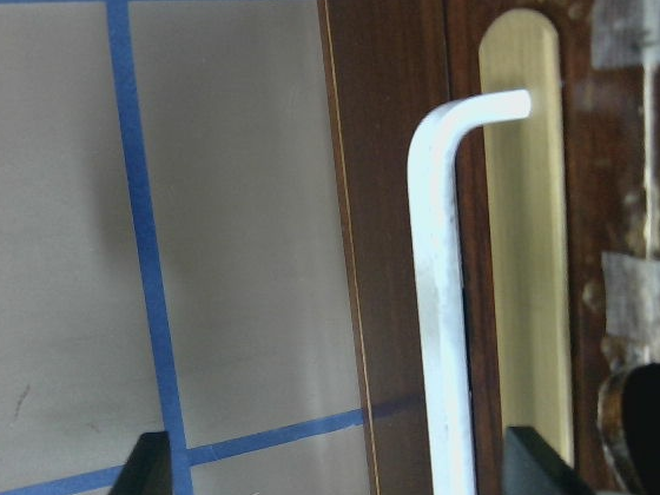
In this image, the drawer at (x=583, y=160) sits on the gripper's right.
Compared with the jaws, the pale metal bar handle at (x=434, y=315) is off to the right.
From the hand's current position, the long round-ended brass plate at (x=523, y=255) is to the right.
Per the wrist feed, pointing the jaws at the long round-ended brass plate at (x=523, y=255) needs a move up.
